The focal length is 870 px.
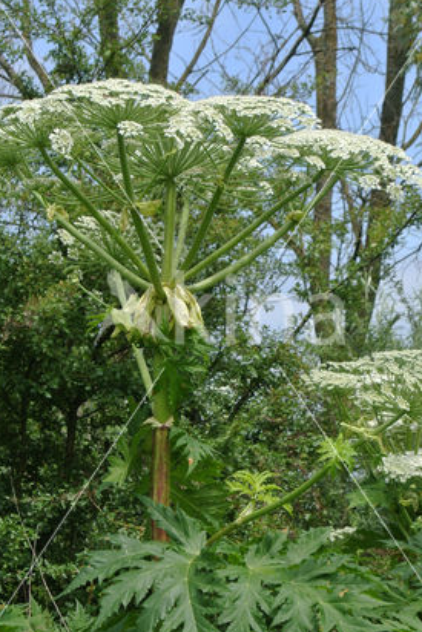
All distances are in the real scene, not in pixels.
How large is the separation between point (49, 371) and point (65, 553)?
1163mm

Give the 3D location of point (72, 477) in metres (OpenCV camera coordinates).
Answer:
(-0.91, 1.07, 5.76)

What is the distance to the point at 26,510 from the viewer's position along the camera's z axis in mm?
5391

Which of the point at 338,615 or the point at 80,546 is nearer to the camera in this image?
the point at 338,615

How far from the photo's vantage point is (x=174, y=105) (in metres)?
2.22

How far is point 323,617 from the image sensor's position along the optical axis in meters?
1.75

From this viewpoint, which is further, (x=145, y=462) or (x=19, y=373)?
(x=19, y=373)

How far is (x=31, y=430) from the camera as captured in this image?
5.91 metres

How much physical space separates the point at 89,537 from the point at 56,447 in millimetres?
817

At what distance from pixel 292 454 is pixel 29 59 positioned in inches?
167

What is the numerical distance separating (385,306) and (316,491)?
1735 mm

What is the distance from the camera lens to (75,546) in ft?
18.3

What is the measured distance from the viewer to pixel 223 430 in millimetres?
5810

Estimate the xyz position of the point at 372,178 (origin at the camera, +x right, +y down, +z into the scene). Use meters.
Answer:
(0.47, -0.40, 2.52)

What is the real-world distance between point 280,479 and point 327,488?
1.33 ft

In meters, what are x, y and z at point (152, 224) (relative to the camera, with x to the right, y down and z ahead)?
(-0.19, -0.30, 2.82)

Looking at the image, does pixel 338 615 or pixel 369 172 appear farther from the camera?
pixel 369 172

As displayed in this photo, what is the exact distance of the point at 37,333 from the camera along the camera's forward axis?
5.54m

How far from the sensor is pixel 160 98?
2.22m

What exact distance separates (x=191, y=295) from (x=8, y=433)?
401 centimetres

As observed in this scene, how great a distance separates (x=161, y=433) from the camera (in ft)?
6.70

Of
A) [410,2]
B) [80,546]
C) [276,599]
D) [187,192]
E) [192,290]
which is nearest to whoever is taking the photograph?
[276,599]

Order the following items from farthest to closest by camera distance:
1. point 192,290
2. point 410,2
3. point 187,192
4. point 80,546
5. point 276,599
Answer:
point 410,2, point 80,546, point 187,192, point 192,290, point 276,599
